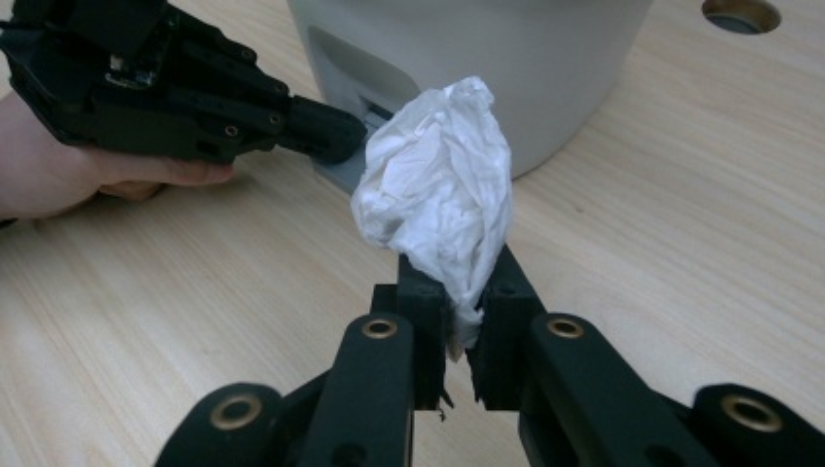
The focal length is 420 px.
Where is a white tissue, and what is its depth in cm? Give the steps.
Pixel: (434, 191)
Opposite edges: (361, 183), (509, 223)
Span in pixels = √((509 - 361)² + (223 - 183)²) = 153 px
Real span ≈ 3.5 cm
Distance = focal length · real span / span in pixels = 420 · 3.5 / 153 = 9.6 cm
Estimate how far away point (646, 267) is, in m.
0.203
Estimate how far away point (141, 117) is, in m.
0.165
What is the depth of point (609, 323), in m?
0.191
